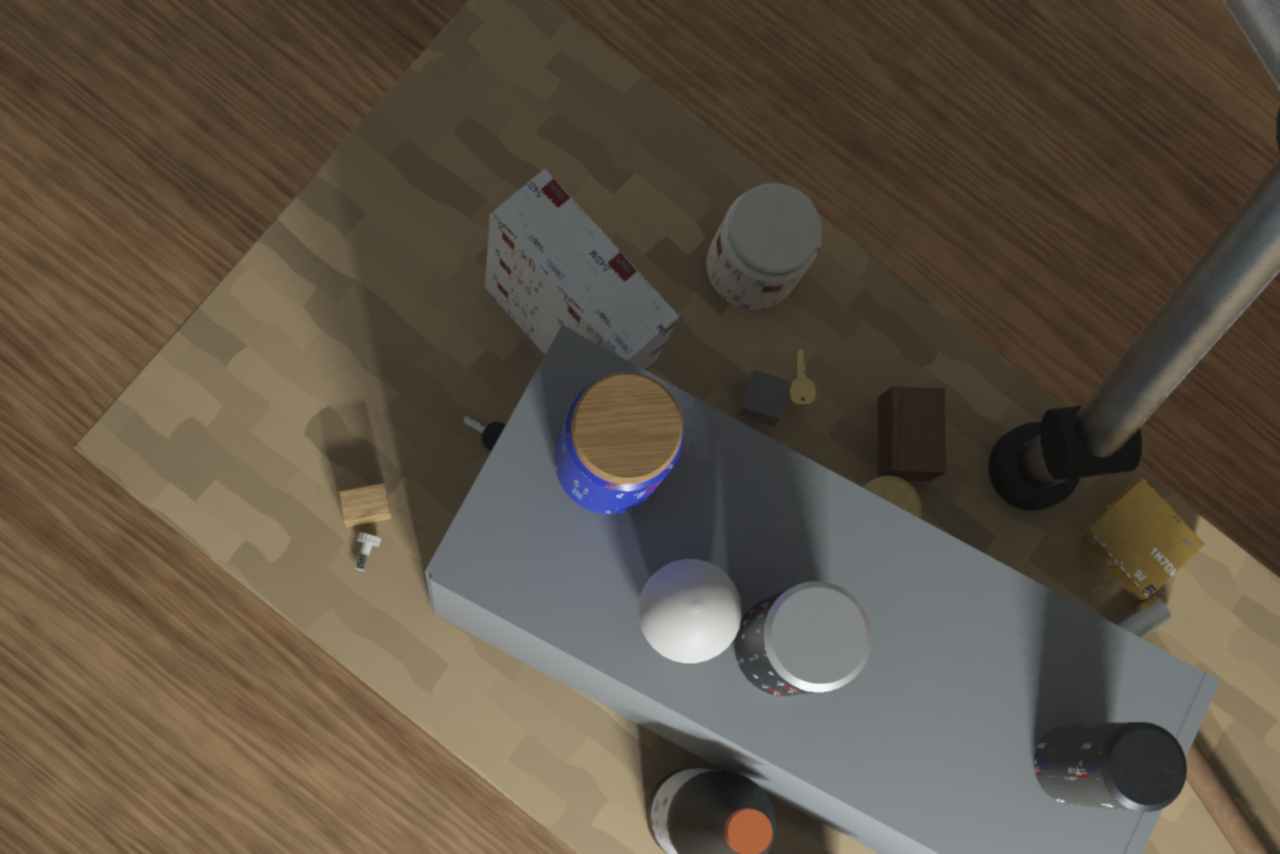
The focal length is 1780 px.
whats closer to the camera the box at pixel (571,276) or the can at pixel (1111,765)
Return JSON. -> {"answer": "can"}
Looking at this photo, what's the depth of the jar at pixel (764,246) in metres? Return JSON. -> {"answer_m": 1.4}
is the surface at (982,389) nearer to camera compared to the surface at (368,703)
Return JSON. -> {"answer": true}
How far into the scene is the surface at (575,503), counting from the camera in metres? Return JSON. -> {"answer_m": 1.2}
From the camera, how far is the surface at (803,564) in metres? Return JSON. -> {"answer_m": 1.2}
Compute the norm of the vector from the box at pixel (571,276) to the surface at (982,389). [metres] Return JSON. -> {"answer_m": 0.4}
